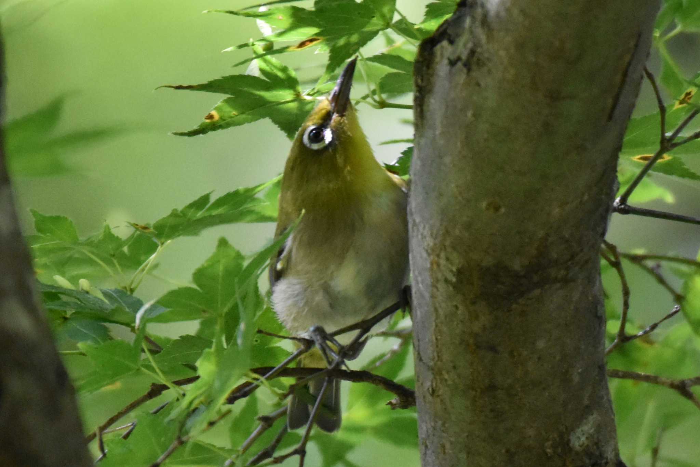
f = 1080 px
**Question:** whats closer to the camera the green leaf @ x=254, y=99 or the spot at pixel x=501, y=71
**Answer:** the spot at pixel x=501, y=71

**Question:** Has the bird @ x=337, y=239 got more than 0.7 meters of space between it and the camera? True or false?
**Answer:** false

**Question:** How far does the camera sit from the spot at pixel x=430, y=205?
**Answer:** about 0.227 meters

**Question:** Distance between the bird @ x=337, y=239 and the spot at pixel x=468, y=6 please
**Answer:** about 0.127 meters

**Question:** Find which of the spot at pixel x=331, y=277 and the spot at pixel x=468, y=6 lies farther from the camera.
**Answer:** the spot at pixel x=331, y=277

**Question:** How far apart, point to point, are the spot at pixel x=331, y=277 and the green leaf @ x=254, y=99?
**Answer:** about 0.078 meters

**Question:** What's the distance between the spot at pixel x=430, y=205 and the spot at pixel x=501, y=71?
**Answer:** about 0.034 meters

